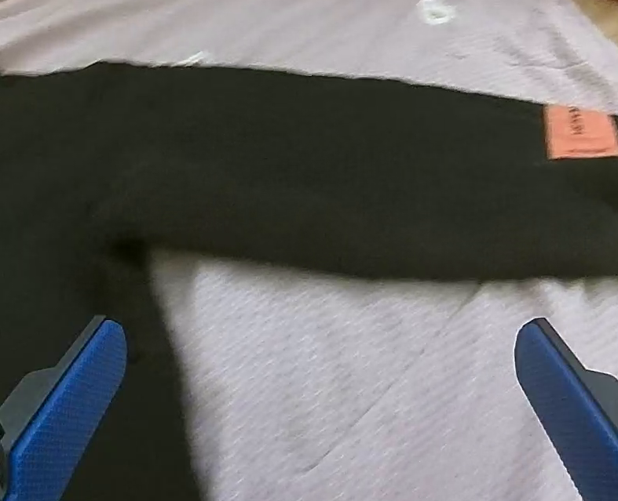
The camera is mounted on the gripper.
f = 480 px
Between the point at (x=466, y=223) and the point at (x=89, y=372), the one closer to the camera is the point at (x=89, y=372).
Between the point at (x=573, y=279) and the point at (x=555, y=180), the one closer to the camera is the point at (x=573, y=279).
Between the point at (x=480, y=199) and the point at (x=148, y=455), the one closer to the camera is the point at (x=148, y=455).
